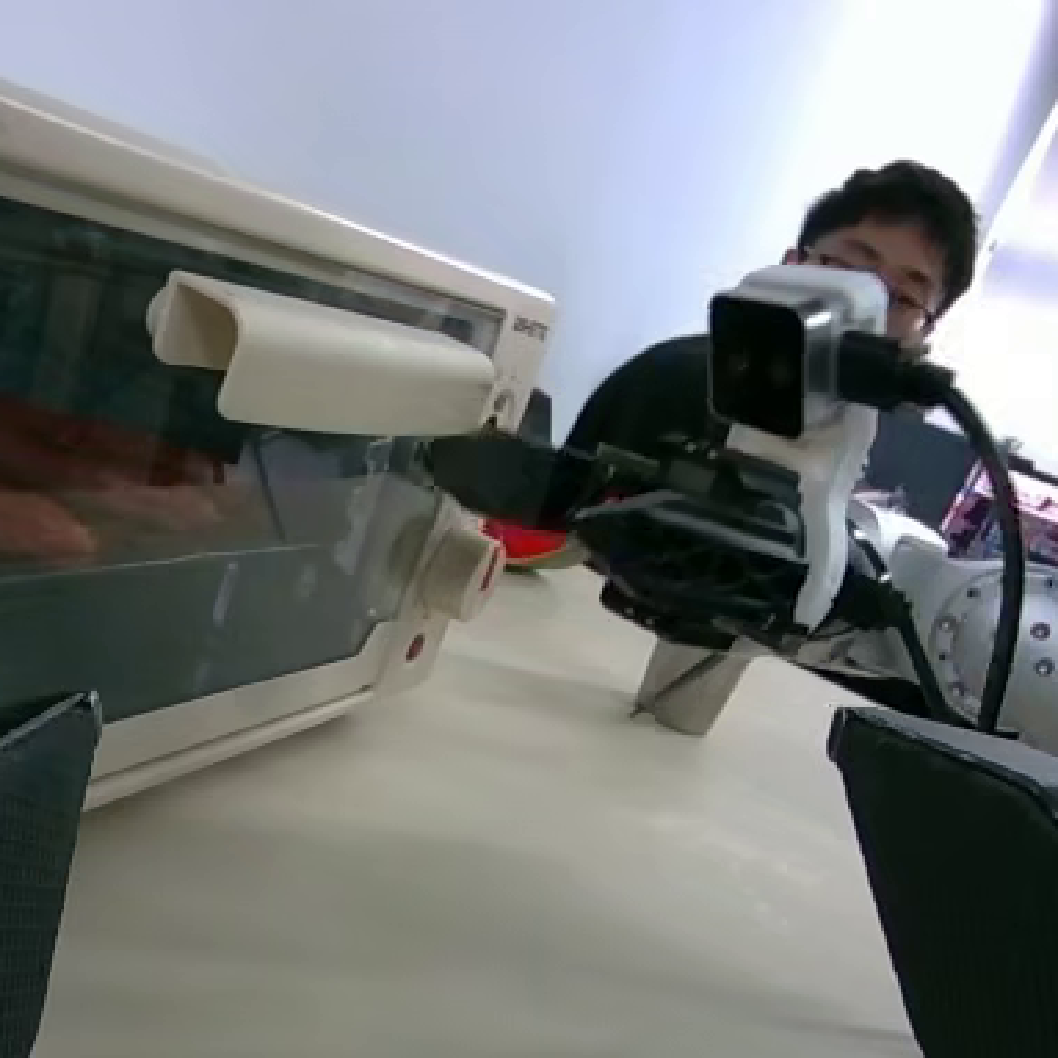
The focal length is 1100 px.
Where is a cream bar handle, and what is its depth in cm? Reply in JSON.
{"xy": [308, 366], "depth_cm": 26.4}
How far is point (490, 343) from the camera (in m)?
0.369
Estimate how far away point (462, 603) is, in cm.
42.5
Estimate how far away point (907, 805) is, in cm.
8.9
